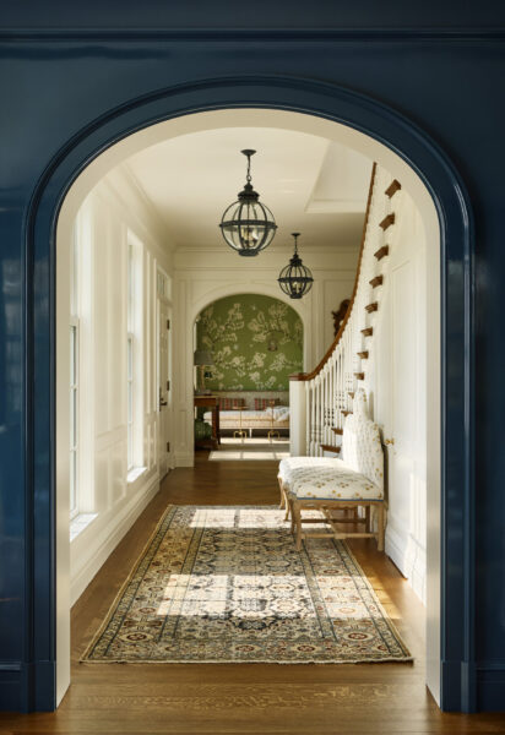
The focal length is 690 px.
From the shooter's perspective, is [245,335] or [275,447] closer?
[275,447]

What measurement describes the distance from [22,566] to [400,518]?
9.50 feet

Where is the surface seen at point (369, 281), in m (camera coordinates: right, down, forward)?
(0.97, -0.72, 5.71)

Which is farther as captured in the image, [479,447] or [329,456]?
[329,456]

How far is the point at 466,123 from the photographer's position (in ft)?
9.34

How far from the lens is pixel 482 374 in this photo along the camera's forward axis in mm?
2795

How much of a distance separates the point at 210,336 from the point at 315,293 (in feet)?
17.3

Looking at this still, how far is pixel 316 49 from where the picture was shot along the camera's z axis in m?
2.85

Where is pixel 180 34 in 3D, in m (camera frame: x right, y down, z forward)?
(-0.30, -1.37, 2.83)

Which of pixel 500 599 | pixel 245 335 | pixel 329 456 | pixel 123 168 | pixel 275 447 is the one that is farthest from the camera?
pixel 245 335

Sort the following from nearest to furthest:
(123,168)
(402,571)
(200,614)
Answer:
(200,614) → (402,571) → (123,168)

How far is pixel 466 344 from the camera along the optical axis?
278 centimetres

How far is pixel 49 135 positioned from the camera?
9.23 feet

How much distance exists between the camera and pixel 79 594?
4.16m

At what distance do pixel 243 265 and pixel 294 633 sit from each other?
698cm

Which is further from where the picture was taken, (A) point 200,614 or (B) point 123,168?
(B) point 123,168

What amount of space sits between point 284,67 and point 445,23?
69cm

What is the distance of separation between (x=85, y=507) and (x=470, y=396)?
9.62ft

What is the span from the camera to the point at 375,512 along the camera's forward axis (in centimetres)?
560

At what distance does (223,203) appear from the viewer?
7.36 m

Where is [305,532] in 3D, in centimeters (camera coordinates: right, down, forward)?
(44, 137, 572)

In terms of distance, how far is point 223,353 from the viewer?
1488 centimetres

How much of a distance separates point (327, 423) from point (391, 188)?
3.17m
